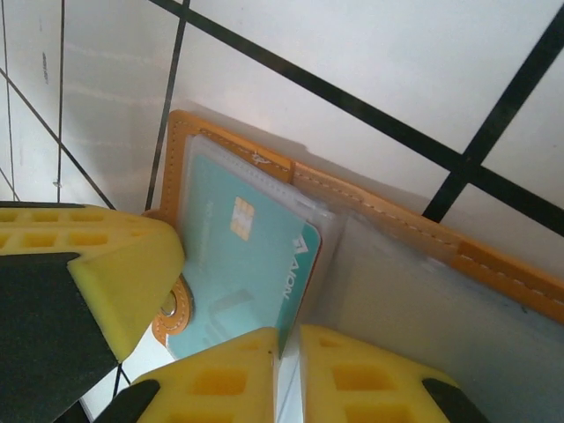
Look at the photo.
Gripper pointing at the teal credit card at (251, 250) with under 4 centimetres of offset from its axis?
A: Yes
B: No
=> A
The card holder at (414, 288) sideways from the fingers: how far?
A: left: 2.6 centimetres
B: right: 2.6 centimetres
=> B
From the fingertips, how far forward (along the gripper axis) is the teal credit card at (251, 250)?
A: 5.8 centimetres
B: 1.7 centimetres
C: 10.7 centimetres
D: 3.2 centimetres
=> B
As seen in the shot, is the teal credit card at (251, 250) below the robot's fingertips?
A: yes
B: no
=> B
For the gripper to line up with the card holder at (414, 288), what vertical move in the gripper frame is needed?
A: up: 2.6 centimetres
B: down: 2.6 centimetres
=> A
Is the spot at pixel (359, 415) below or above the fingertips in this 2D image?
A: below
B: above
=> A
